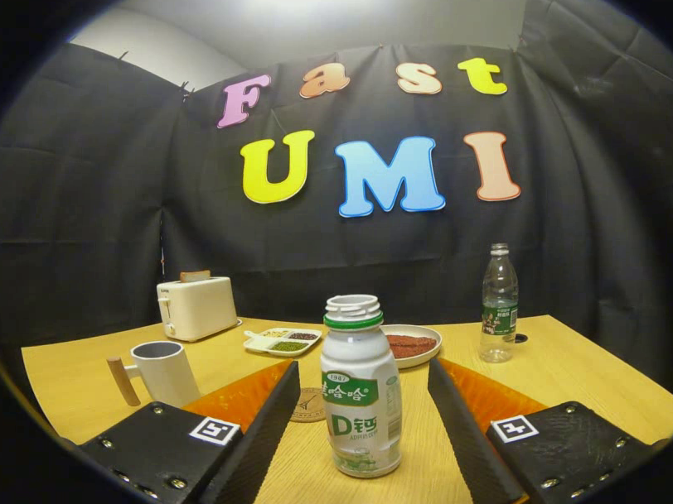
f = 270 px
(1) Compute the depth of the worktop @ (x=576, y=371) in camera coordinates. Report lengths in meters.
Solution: 0.237 m
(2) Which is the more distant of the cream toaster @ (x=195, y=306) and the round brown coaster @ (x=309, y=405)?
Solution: the cream toaster
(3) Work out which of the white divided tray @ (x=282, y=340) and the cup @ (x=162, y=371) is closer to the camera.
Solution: the cup
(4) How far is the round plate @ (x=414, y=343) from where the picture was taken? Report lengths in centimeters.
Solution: 45.1 cm
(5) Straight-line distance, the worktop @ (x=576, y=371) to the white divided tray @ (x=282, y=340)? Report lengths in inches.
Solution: 21.1 in
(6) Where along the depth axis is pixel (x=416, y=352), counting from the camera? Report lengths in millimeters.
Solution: 409 mm
